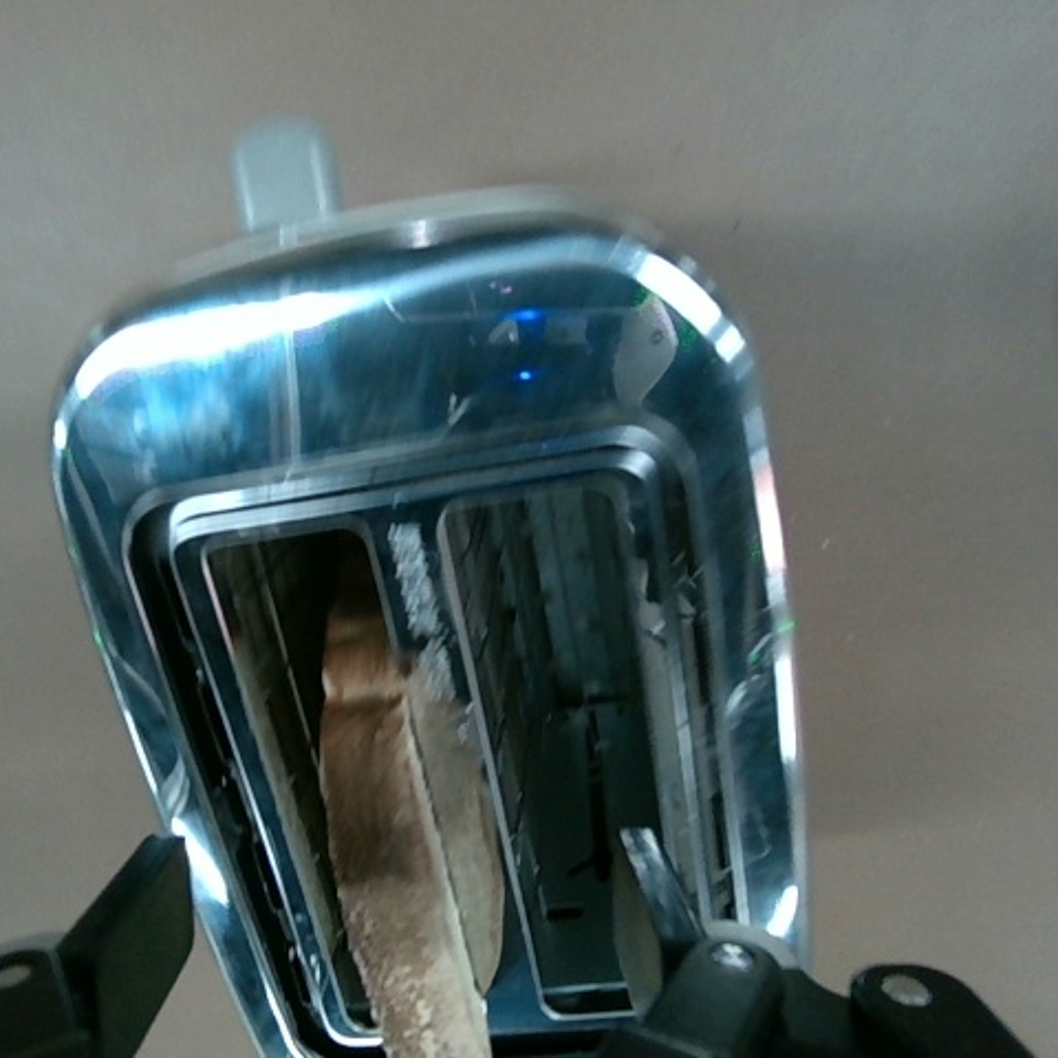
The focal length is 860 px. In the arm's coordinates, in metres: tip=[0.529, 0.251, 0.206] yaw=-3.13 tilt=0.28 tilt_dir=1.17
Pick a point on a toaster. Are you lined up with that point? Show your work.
Toaster: at (483, 395)
Going straight down, the gripper lands at: (405, 860)
Offset right in the picture ≈ 0.014 m
Offset up in the picture ≈ 0.084 m
Picture right, in the arm's axes = (cos(yaw), sin(yaw)) = (cos(-3.13), sin(-3.13)) = (-1.000, -0.012)
Picture up, in the arm's axes = (-sin(yaw), cos(yaw)) = (0.012, -1.000)
Move = offset right * picture right + offset up * picture up = 0.014 * (-1.000, -0.012) + 0.084 * (0.012, -1.000) = (-0.013, -0.084) m
Goal = tip + move = (0.529, 0.251) + (-0.013, -0.084) = (0.516, 0.167) m
Length of the move = sqrt((-0.013)^2 + (-0.084)^2) = 0.085 m
Lined up (within 0.02 m)? 0.085 >= 0.02, so no
